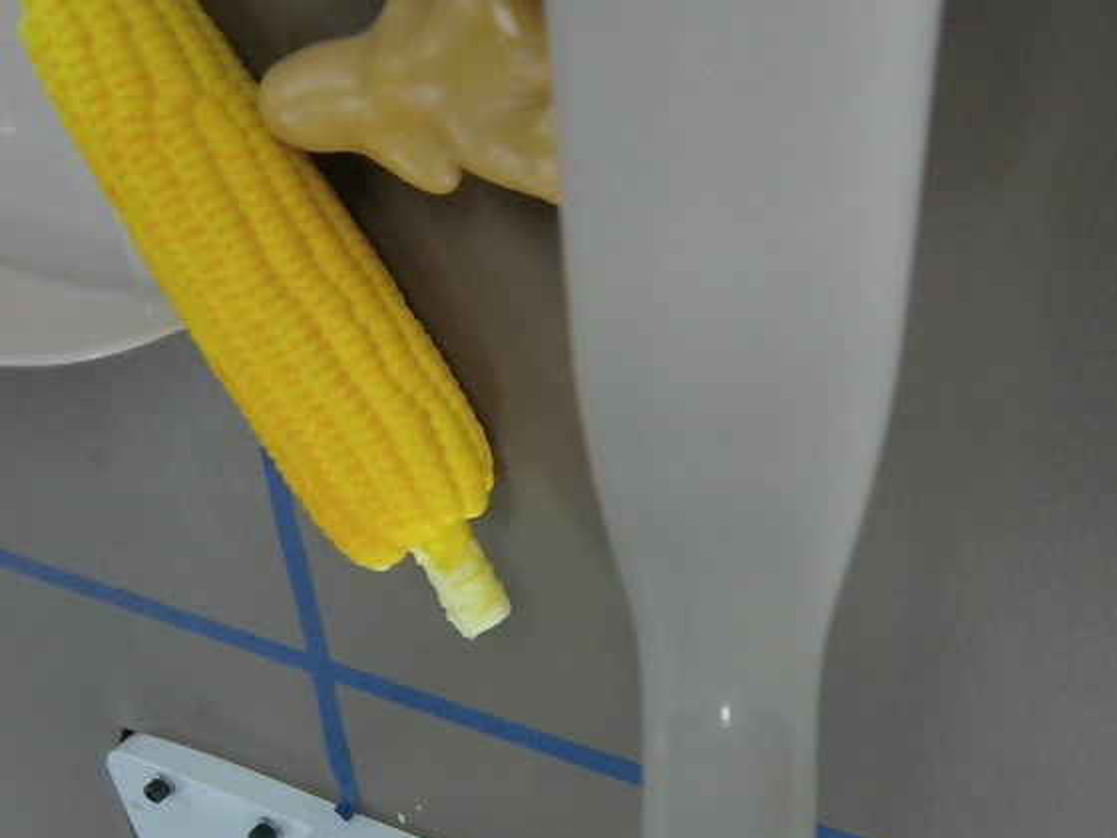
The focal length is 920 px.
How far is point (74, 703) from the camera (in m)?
0.441
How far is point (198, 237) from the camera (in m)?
0.212
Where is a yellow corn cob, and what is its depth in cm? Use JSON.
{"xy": [289, 303], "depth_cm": 21.7}
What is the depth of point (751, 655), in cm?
14.6
